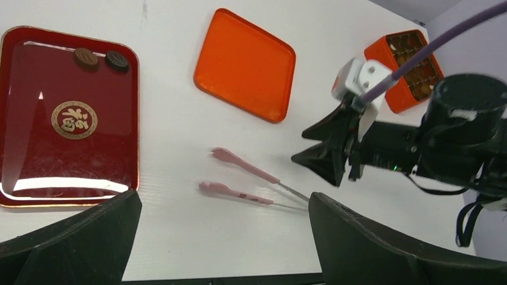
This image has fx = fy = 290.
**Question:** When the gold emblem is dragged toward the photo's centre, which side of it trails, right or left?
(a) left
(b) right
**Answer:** (a) left

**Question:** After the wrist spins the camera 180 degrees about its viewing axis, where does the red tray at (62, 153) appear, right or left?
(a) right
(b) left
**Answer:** (a) right

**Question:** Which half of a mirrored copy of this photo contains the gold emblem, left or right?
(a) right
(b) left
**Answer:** (a) right

